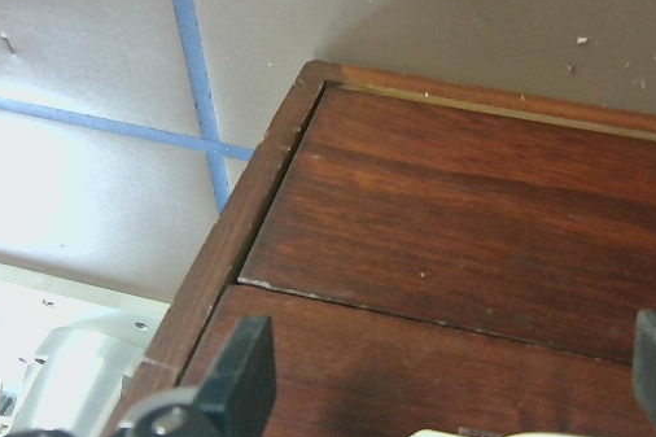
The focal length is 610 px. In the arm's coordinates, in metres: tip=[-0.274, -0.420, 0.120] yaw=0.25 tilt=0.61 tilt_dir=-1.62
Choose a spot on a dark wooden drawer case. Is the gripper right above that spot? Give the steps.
Dark wooden drawer case: at (454, 249)
Going straight down, the gripper lands at: (503, 53)
Gap right in the image ≈ -0.005 m
Gap up in the image ≈ -0.014 m
Image right, in the arm's axes = (cos(yaw), sin(yaw)) = (cos(0.25), sin(0.25)) = (0.969, 0.247)
Image up, in the arm's axes = (-sin(yaw), cos(yaw)) = (-0.247, 0.969)
Move = gap right * image right + gap up * image up = -0.005 * (0.969, 0.247) + (-0.014) * (-0.247, 0.969) = (-0.001, -0.015) m
New position = tip + move = (-0.274, -0.420) + (-0.001, -0.015) = (-0.275, -0.435) m
Length of the move = sqrt((-0.001)^2 + (-0.015)^2) = 0.015 m
Lined up (within 0.02 m)? 0.015 < 0.02, so yes
